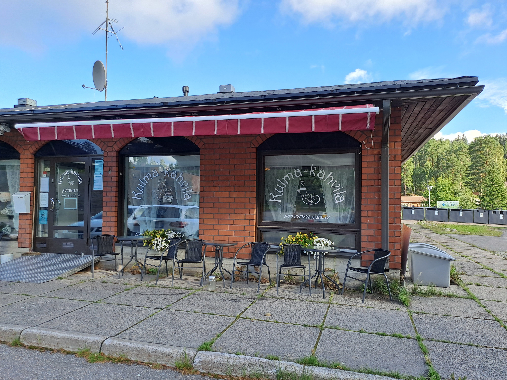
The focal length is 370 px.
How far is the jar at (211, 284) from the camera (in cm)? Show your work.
Opposite edges: (212, 275), (211, 291)
Real size ≈ 25.4 cm
Size in the image = √((212 - 211)² + (291 - 275)²) = 16 px
Distance = focal length × real size / size in the image = 370 × 25.4 / 16 = 587.4 cm
